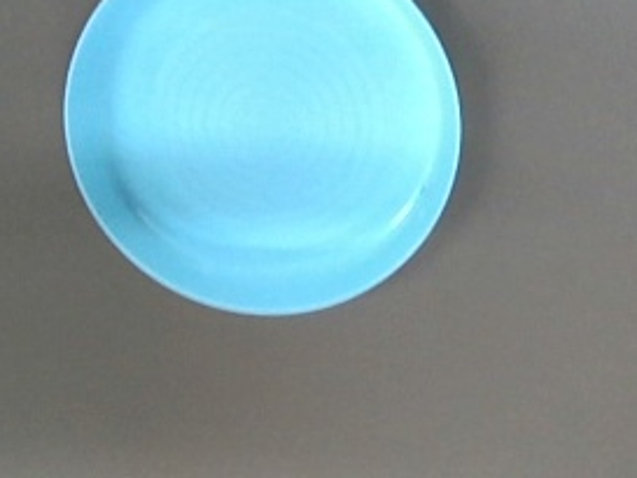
Give me the range from the camera to the spot at column 533, row 332. [cm] Answer in JSON.
=> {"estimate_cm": 46.2}
What's the camera's distance to the spot at column 232, row 159 in cm? Answer in JSON.
=> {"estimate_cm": 44.1}
How far away does the spot at column 87, row 89 sit from the point where this was shot in cm? Answer in JSON.
=> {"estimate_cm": 42.6}
the depth at the spot at column 624, row 383 in cm? Answer in JSON.
=> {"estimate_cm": 46.8}
What's the length of the vector from the spot at column 439, row 458 to the spot at column 533, row 332 in cm? Answer in JSON.
=> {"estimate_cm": 9.0}
